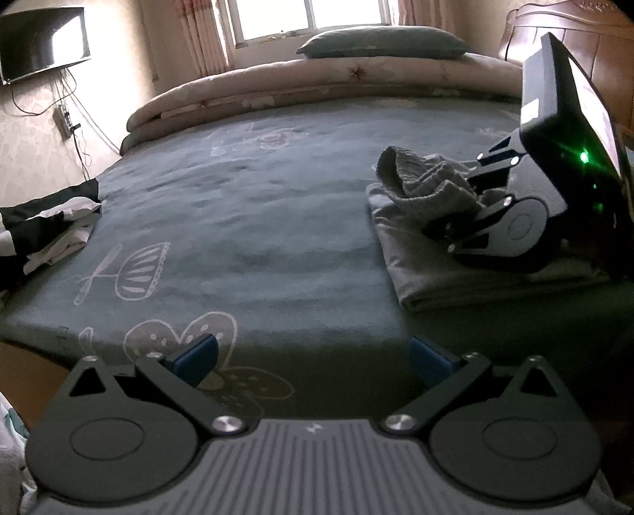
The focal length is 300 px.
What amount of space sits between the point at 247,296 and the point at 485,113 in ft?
2.833

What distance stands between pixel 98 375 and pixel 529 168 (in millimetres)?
232

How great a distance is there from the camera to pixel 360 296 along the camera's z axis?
23.8 centimetres

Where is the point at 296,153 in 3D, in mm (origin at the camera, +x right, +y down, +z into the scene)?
(-32, -206, 513)

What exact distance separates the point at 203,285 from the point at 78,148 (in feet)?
5.660

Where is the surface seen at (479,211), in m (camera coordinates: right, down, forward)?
(0.111, -0.037, 0.172)

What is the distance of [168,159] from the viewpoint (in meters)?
0.671

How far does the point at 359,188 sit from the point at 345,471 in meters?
0.362

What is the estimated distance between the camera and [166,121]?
101.2 cm

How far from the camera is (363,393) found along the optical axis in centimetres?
19.5

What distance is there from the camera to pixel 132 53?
154.5 centimetres

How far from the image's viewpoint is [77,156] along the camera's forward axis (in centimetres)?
119.7

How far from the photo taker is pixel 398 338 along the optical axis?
0.664ft

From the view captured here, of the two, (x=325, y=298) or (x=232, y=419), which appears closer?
(x=232, y=419)

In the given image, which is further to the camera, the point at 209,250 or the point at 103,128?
the point at 103,128

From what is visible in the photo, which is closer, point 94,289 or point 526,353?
point 526,353

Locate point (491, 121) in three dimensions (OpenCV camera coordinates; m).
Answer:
(0.473, -0.386, 0.610)

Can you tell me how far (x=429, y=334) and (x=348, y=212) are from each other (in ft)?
0.600

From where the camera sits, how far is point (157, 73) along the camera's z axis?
1945mm

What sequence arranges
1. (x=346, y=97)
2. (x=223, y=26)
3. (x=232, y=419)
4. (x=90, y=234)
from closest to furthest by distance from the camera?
(x=232, y=419) → (x=90, y=234) → (x=346, y=97) → (x=223, y=26)

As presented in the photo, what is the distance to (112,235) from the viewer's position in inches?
15.85

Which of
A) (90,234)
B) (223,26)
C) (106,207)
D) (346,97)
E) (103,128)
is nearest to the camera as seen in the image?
(90,234)

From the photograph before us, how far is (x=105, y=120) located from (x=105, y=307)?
1.915 meters
